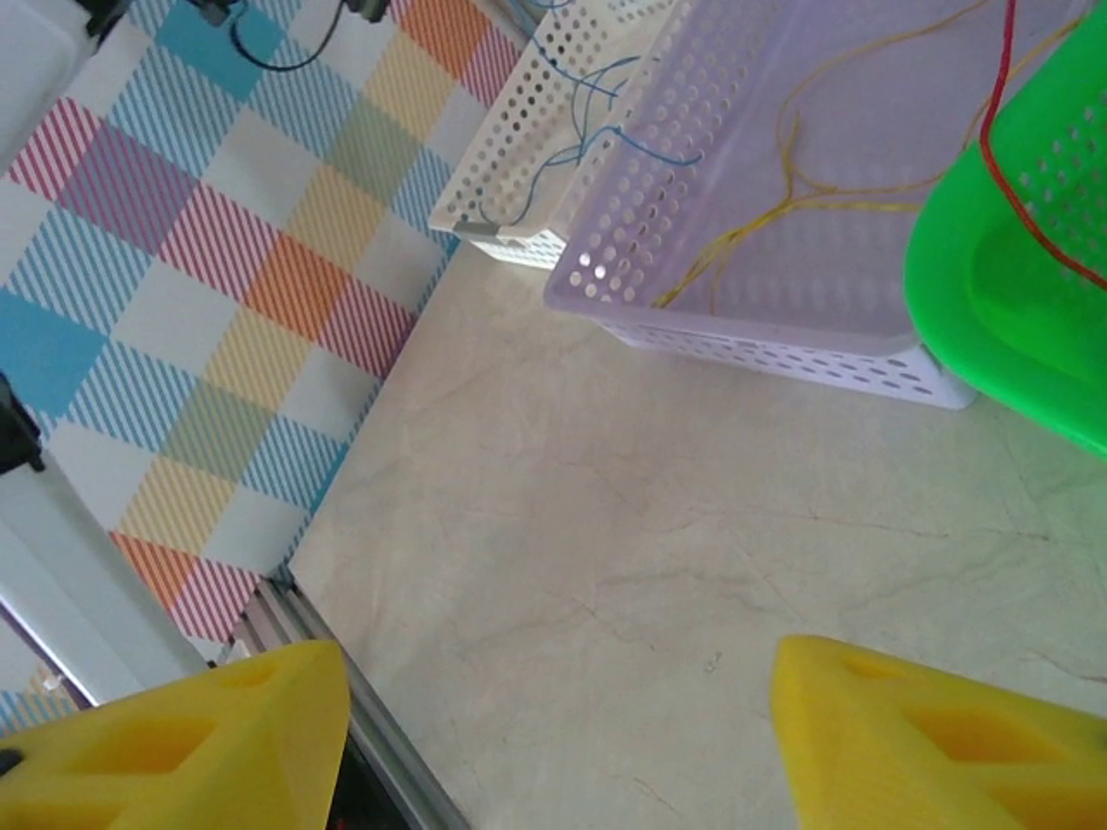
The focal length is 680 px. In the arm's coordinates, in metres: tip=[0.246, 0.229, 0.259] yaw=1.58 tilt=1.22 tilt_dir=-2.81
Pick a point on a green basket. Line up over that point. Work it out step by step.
Green basket: at (1009, 319)
Going straight down, the gripper lands at: (1013, 820)
Gap right in the image ≈ 0.072 m
Gap up in the image ≈ 0.157 m
Image right, in the arm's axes = (cos(yaw), sin(yaw)) = (cos(1.58), sin(1.58)) = (-0.009, 1.000)
Image up, in the arm's axes = (-sin(yaw), cos(yaw)) = (-1.000, -0.009)
Move = gap right · image right + gap up · image up = 0.072 · (-0.009, 1.000) + 0.157 · (-1.000, -0.009) = (-0.158, 0.071) m
Goal = tip + move = (0.246, 0.229) + (-0.158, 0.071) = (0.088, 0.300) m
Length of the move = √((-0.158)² + 0.071²) = 0.173 m
Already lined up (within 0.02 m)? 0.173 ≥ 0.02, so no
